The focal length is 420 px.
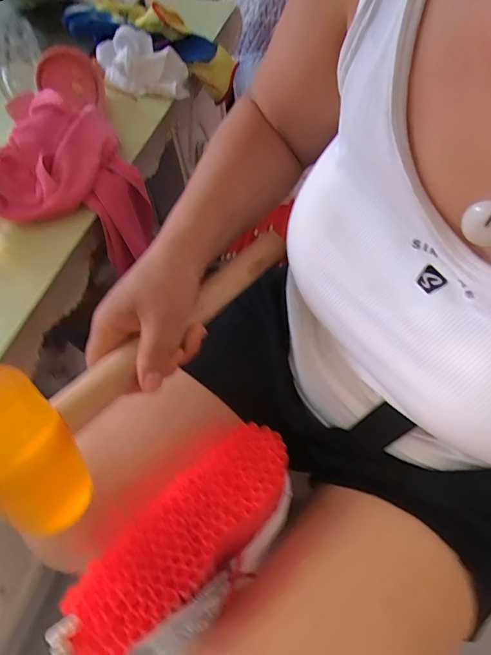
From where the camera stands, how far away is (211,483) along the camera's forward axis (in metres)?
0.331

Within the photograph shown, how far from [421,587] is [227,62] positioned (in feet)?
2.557

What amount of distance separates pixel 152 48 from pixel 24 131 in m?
0.280

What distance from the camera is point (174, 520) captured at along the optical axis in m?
0.316

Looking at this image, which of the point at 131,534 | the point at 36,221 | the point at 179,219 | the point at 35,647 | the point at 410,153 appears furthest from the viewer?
the point at 35,647

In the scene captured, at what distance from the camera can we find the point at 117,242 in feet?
1.825

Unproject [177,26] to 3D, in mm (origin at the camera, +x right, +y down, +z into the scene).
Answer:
(-114, -503, 709)

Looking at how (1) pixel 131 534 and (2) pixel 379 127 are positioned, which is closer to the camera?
(2) pixel 379 127

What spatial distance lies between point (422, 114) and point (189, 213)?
0.645ft

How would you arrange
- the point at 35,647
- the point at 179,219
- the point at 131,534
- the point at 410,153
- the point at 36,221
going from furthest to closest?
1. the point at 35,647
2. the point at 36,221
3. the point at 179,219
4. the point at 131,534
5. the point at 410,153

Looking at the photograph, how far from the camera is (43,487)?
10.25 inches

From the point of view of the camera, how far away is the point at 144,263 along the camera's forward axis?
1.066ft

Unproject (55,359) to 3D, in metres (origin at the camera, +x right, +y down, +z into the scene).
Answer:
(-0.285, 0.048, 0.635)

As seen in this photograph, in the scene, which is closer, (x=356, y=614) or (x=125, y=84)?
(x=356, y=614)

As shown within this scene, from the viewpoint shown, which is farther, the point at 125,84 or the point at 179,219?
the point at 125,84

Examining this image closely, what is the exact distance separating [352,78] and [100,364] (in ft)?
0.836

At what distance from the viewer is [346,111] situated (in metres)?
0.285

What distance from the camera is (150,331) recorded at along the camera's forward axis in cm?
30.2

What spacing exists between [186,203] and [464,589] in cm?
38.3

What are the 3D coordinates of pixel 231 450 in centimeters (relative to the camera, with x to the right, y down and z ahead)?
(-1.2, 10.0, 34.5)

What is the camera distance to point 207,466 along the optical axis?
337mm

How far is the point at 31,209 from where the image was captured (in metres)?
0.490

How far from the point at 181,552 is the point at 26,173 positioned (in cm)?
45.5
